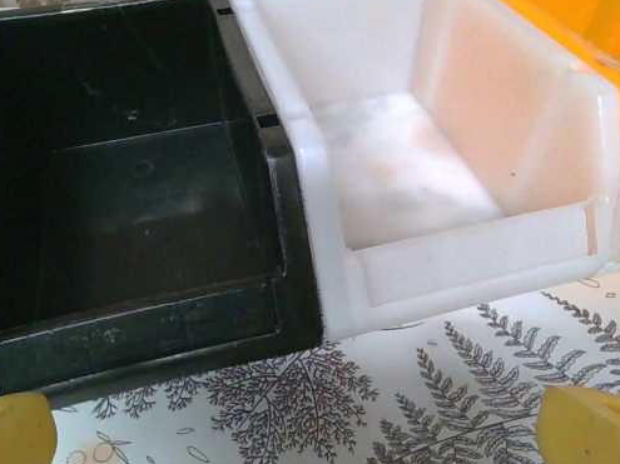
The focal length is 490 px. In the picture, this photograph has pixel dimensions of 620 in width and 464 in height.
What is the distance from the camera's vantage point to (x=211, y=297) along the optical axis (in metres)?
0.157

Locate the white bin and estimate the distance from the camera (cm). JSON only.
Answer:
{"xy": [425, 166], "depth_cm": 26.9}

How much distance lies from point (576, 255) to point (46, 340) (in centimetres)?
18.5

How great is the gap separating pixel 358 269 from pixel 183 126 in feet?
0.557

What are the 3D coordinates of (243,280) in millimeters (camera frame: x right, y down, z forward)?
(-22, 16, 159)

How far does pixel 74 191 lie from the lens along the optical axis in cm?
25.2

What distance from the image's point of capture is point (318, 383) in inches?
7.28

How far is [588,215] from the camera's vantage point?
0.183 metres

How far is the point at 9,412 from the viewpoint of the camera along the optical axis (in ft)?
0.260

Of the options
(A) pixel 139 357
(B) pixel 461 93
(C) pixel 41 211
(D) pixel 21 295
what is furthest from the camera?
(B) pixel 461 93

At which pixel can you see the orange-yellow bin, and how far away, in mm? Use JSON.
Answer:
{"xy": [600, 3], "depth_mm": 298}

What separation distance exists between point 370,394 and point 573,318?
93mm

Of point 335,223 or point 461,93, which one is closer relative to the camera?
point 335,223

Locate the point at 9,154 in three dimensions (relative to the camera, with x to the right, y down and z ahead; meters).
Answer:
(-0.135, -0.035, 0.212)

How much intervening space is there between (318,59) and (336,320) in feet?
0.575

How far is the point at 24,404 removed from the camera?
0.083 m

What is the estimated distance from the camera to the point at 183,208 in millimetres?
245

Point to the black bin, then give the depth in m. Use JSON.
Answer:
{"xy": [113, 204], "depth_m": 0.246}

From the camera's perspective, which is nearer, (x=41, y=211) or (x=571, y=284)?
(x=571, y=284)

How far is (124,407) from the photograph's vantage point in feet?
0.582
